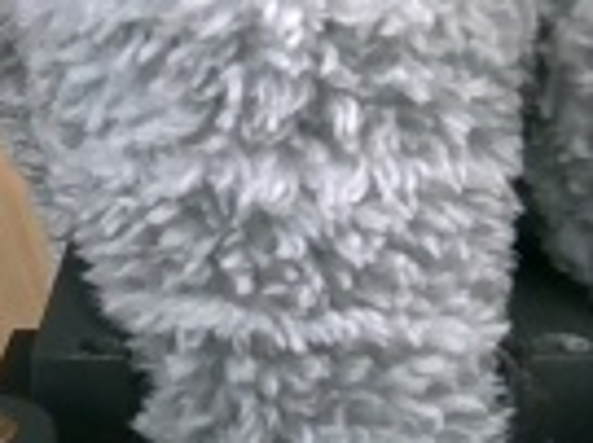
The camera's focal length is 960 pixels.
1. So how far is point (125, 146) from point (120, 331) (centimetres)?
1.5 centimetres.
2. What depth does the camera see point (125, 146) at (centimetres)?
7.1 centimetres.
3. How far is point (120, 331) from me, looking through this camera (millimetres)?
76 millimetres.
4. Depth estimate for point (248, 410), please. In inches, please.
2.8 inches.
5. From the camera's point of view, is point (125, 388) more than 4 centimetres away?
Yes.
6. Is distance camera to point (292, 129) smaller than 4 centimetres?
No.
